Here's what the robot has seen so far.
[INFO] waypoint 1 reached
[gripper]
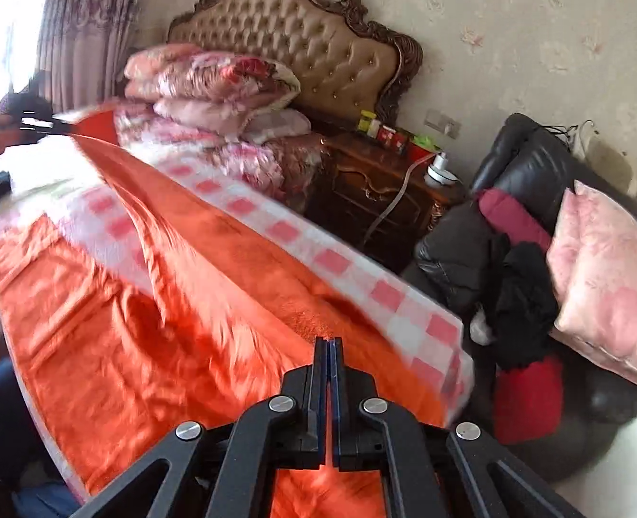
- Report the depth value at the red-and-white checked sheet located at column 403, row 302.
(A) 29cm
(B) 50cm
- (B) 50cm
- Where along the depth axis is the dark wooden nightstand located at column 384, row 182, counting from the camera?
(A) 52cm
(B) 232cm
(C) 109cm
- (C) 109cm
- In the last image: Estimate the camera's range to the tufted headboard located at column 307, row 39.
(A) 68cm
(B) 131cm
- (B) 131cm
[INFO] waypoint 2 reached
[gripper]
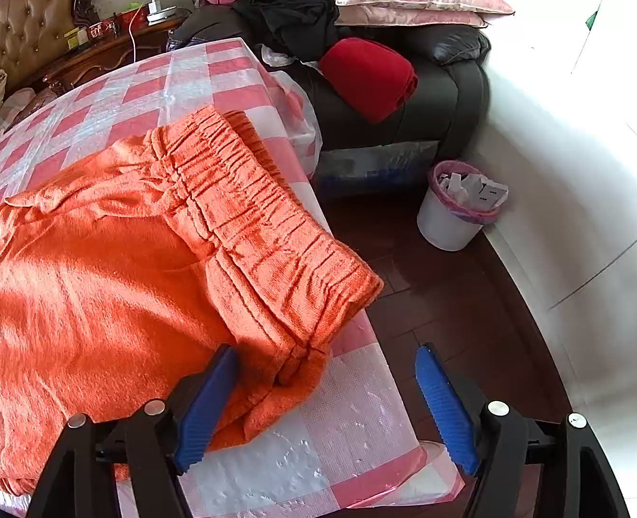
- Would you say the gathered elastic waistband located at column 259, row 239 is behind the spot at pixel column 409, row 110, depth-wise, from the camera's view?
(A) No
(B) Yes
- (A) No
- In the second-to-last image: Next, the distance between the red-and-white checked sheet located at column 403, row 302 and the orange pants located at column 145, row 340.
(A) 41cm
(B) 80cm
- (A) 41cm
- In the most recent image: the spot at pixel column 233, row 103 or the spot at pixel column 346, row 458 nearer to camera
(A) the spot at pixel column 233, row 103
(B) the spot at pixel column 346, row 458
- (B) the spot at pixel column 346, row 458
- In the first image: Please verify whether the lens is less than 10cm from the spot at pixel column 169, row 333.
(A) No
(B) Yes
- (A) No
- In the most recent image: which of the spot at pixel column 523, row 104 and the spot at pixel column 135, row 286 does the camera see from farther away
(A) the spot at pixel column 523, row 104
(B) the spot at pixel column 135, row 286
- (A) the spot at pixel column 523, row 104
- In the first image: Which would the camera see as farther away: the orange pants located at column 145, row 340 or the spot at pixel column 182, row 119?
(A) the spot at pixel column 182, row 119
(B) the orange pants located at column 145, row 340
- (A) the spot at pixel column 182, row 119
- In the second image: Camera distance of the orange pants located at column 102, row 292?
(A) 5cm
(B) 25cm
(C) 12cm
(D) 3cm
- (C) 12cm
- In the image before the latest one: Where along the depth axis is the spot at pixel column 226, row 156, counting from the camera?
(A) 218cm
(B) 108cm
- (B) 108cm
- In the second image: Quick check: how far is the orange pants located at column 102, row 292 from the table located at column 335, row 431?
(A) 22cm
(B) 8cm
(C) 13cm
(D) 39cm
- (C) 13cm
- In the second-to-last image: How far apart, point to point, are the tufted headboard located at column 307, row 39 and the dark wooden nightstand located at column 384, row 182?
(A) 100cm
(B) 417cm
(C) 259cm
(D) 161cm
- (A) 100cm
